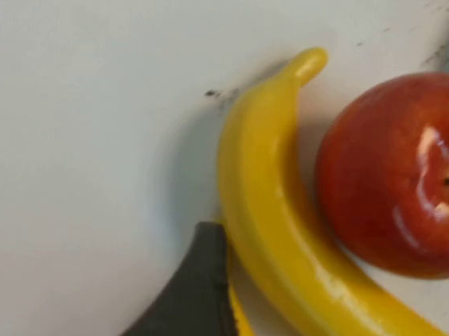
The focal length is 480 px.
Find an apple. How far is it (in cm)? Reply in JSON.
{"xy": [382, 179], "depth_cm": 16.4}
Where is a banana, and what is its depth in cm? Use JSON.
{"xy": [288, 253], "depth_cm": 18.3}
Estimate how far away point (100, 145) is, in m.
0.244
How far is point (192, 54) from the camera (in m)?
0.250
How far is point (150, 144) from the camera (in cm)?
24.5
